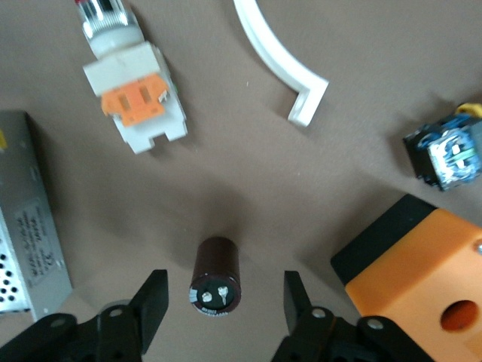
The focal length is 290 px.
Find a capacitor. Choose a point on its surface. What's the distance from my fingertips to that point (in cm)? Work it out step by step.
Where the fingertips would meet: at (225, 294), depth ≈ 16.4 cm
Capacitor: at (215, 292), depth ≈ 16.3 cm
Ahead = object depth - fingertip depth = 16.3 - 16.4 = -0.1 cm
Right of the fingertips ≈ -0.6 cm
Down from the fingertips ≈ -0.2 cm
Total distance = sqrt(ahead^2 + right^2 + down^2) = sqrt((-0.1)^2 + (-0.6)^2 + (-0.2)^2) = 0.6 cm
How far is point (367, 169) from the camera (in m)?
0.20
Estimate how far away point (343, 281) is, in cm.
19.2
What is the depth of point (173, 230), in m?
0.20
